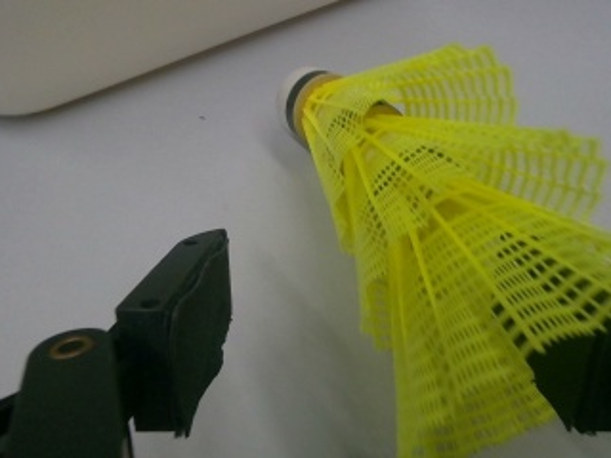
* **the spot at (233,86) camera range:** 18.6 centimeters
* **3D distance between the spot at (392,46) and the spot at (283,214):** 11.2 centimeters
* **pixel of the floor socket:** Floor socket not found
